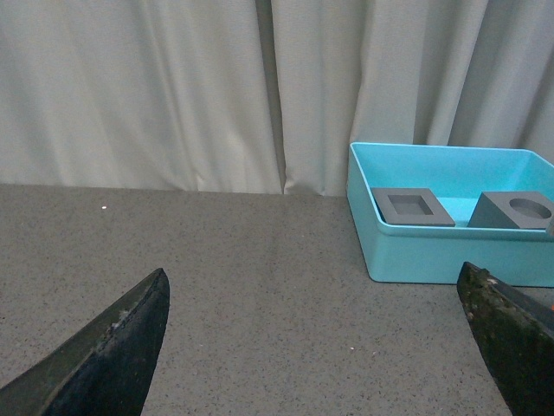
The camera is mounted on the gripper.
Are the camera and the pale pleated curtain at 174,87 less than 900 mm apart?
yes
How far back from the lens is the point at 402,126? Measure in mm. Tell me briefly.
577 mm.
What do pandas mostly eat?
Pandas mostly eat bamboo.
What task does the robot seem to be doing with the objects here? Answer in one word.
Sorting
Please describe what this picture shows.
Two dark gripper fingers reach over a speckled grey-brown surface toward a light blue open bin with grey pieces in it, in front of a pale curtain.
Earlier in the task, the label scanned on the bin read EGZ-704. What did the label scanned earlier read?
The label read EGZ-704.
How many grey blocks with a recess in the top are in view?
There are two of them.
